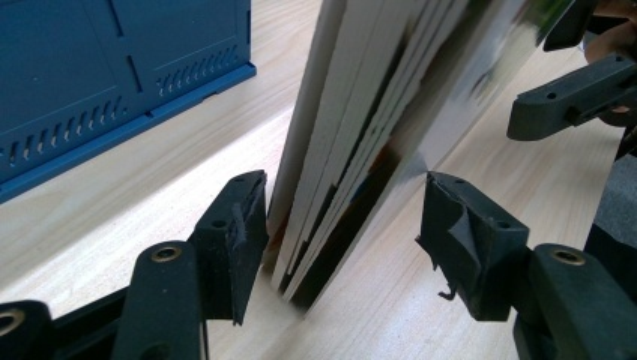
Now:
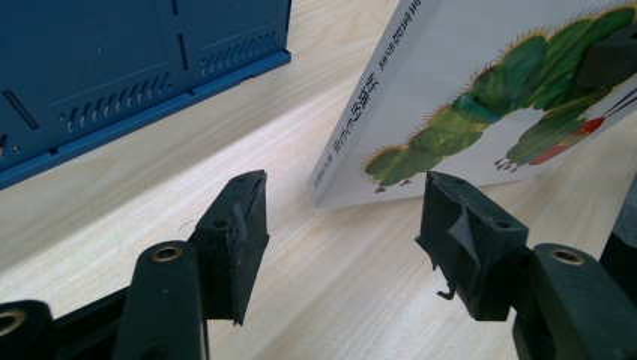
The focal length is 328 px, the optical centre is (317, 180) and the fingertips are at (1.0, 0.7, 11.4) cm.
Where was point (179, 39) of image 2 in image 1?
[128, 62]
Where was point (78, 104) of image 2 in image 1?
[19, 137]
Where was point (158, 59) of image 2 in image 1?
[107, 83]
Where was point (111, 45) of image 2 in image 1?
[50, 74]
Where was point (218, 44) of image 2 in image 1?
[174, 63]
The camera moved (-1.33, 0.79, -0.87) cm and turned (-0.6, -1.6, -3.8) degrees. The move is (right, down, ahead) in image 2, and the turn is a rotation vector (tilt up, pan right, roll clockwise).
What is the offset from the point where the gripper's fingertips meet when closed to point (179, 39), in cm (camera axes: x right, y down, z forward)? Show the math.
Same point in image 1: (128, 62)
Lens distortion: small
With the camera's turn undone = (128, 62) rotated by (0.6, 1.6, 3.8) degrees = (147, 48)
Disparity in x = 147 − 179 = -32 px
Pixels from centre = 147 − 317 = -170 px
Depth = (focal length × move right − pixels from centre × move ahead) / disparity = (328 × (-1.33) − (-170) × (-0.87)) / (-32) = (-436.24 − 147.9) / (-32) = -584.14 / (-32) = 18.3 cm
Right of the camera = (x − centre x) × depth / focal length = (179 − 317) × 18.3 / 328 = -7.7 cm
Down from the camera = (y − centre y) × depth / focal length = (39 − 180) × 18.3 / 328 = -7.9 cm
Offset = (right, down, depth) − fingertips = (-7.7, -7.9, 18.3) − (1.0, 0.7, 11.4) = (-8.7, -8.6, 6.9) cm
Would closing now pinch that exact spot? no
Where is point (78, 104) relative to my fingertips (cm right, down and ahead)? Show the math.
Same point in image 1: (19, 137)
Lens distortion: small
With the camera's turn undone = (19, 137) rotated by (0.6, 1.6, 3.8) degrees = (38, 116)
Disparity in x = 38 − 78 = -40 px
Pixels from centre = 38 − 317 = -279 px
Depth = (focal length × move right − pixels from centre × move ahead) / disparity = (328 × (-1.33) − (-279) × (-0.87)) / (-40) = (-436.24 − 242.73) / (-40) = -678.97 / (-40) = 17.0 cm
Right of the camera = (x − centre x) × depth / focal length = (78 − 317) × 17.0 / 328 = -12.4 cm
Down from the camera = (y − centre y) × depth / focal length = (104 − 180) × 17.0 / 328 = -3.9 cm
Offset = (right, down, depth) − fingertips = (-12.4, -3.9, 17.0) − (1.0, 0.7, 11.4) = (-13.4, -4.6, 5.6) cm
Would closing now pinch that exact spot? no
